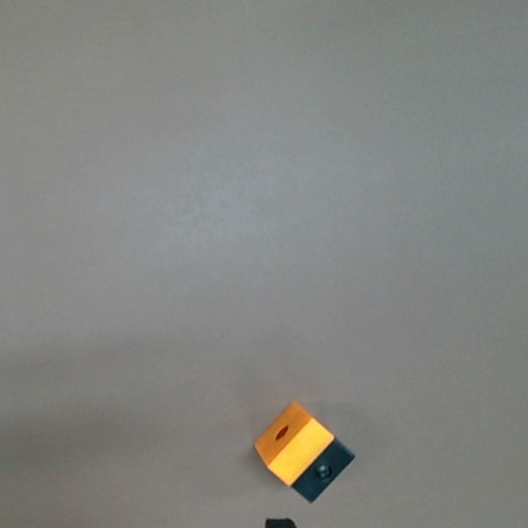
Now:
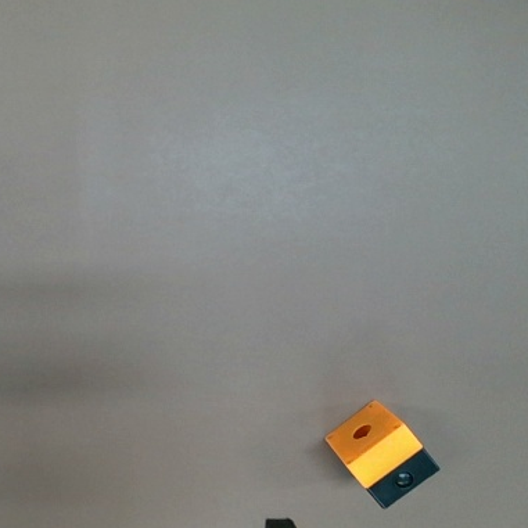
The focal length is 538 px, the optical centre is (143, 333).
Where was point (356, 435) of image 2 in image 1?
[278, 437]
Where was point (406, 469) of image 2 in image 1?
[324, 461]
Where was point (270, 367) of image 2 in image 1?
[191, 385]
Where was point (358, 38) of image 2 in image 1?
[212, 83]
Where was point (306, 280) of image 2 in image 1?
[208, 300]
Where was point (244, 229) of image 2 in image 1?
[143, 262]
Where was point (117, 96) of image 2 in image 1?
[11, 163]
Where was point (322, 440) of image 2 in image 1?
[252, 446]
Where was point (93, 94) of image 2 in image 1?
out of view
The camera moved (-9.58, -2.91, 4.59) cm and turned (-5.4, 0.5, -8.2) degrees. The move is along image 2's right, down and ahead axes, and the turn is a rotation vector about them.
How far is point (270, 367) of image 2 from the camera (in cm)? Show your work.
Same point in image 1: (191, 385)
Lens distortion: small
Corrected for the turn = (191, 385) rotated by (5.4, -0.5, 8.2) degrees = (182, 340)
Shift in x = 182 − 270 = -88 px
Pixels from centre = 182 − 143 = 39 px
Depth = (focal length × move right − pixels from centre × move ahead) / shift = (538 × (-9.58) − 39 × 4.59) / (-88) = (-5154.04 − 179.01) / (-88) = -5333.05 / (-88) = 60.6 cm
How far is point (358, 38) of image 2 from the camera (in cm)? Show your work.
Same point in image 1: (212, 83)
Lens distortion: small
Corrected for the turn = (212, 83) rotated by (5.4, -0.5, 8.2) degrees = (251, 32)
Shift in x = 251 − 358 = -107 px
Pixels from centre = 251 − 143 = 108 px
Depth = (focal length × move right − pixels from centre × move ahead) / shift = (538 × (-9.58) − 108 × 4.59) / (-107) = (-5154.04 − 495.72) / (-107) = -5649.76 / (-107) = 52.8 cm
